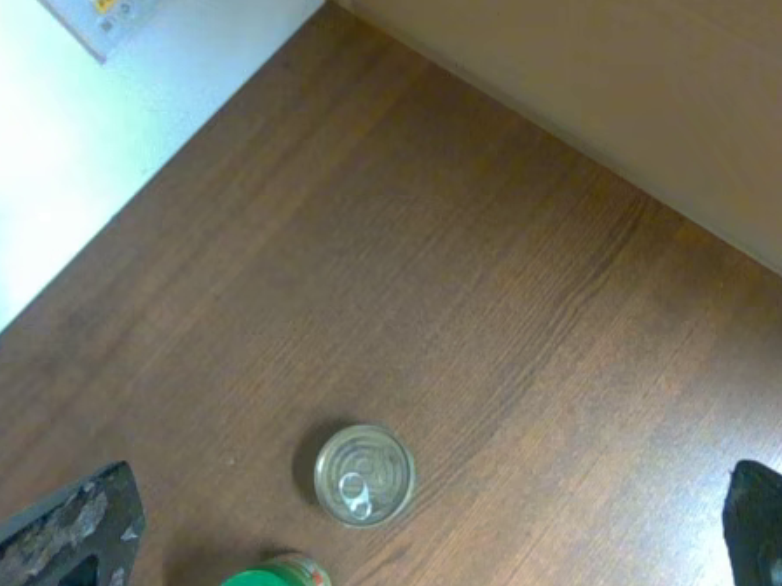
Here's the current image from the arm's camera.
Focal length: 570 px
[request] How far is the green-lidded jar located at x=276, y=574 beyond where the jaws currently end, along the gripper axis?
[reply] about 18.7 cm
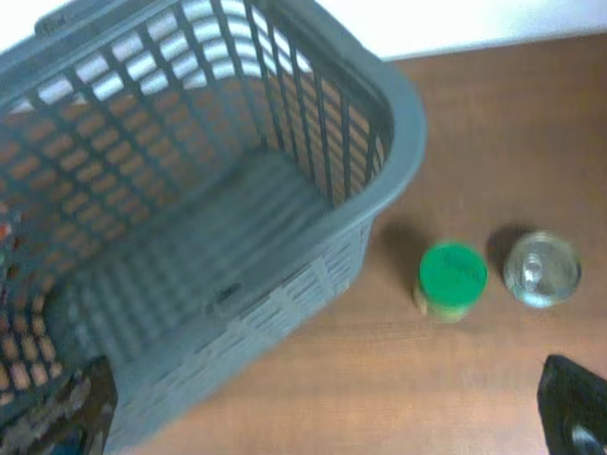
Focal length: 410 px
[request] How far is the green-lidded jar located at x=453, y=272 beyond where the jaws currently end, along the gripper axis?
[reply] about 27.8 cm
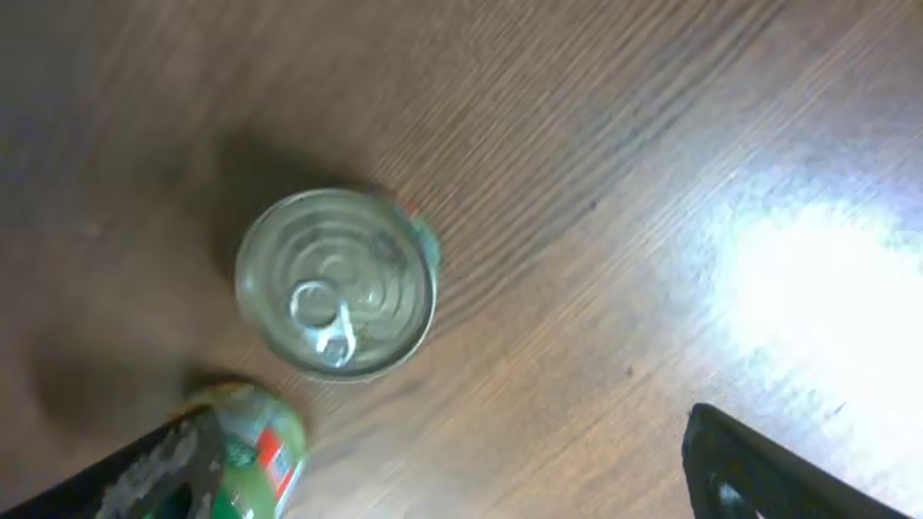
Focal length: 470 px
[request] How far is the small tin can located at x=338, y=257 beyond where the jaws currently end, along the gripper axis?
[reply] about 8.8 cm
